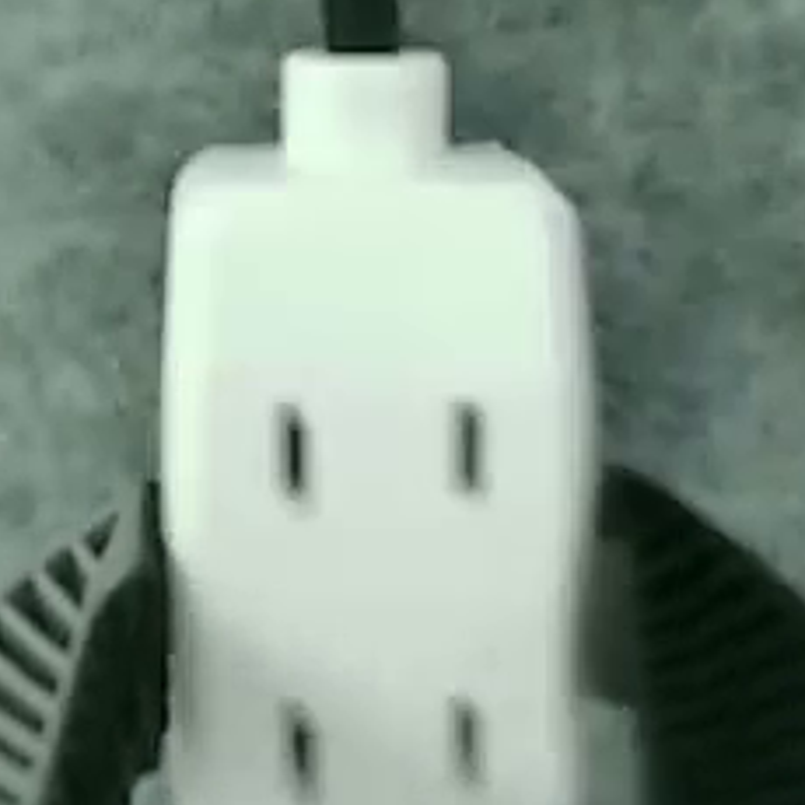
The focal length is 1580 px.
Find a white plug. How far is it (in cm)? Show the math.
Pixel: (379, 309)
Edge pixels: (162, 460), (593, 460)
Apparent size = 593 - 162 = 431 px
Physical size ≈ 3.0 cm
Depth = focal length · physical size / apparent size = 1580 · 3.0 / 431 = 11.0 cm
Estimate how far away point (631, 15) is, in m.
0.122
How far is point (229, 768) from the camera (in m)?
0.110
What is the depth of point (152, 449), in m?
0.126
